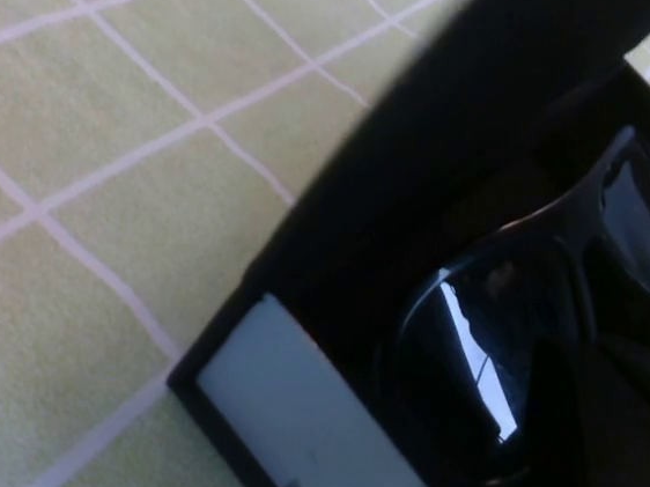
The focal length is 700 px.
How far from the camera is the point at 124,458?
11.3cm

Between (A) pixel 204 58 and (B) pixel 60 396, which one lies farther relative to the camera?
(A) pixel 204 58

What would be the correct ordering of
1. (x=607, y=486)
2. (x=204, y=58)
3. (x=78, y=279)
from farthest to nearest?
(x=204, y=58) > (x=78, y=279) > (x=607, y=486)

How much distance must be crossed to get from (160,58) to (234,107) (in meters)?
0.021

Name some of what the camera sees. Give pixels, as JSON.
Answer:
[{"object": "black glasses", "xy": [506, 337]}, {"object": "open case", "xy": [457, 105]}]

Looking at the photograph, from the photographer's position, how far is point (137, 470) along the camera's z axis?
113 mm

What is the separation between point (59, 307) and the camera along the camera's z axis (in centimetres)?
12.1

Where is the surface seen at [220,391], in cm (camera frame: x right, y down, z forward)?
(-1.8, 2.5, 12.0)

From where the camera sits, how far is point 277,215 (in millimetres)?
156

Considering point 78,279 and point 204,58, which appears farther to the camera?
point 204,58

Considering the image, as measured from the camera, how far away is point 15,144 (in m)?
0.136

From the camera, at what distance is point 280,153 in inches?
6.63

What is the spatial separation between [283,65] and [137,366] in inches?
3.90

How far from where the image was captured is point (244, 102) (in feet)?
0.568

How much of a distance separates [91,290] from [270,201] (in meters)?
0.047

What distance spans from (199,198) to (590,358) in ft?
0.281

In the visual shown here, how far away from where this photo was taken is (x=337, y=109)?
18.9 cm

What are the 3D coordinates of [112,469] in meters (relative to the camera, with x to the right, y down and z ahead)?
(-0.034, 0.036, 0.111)
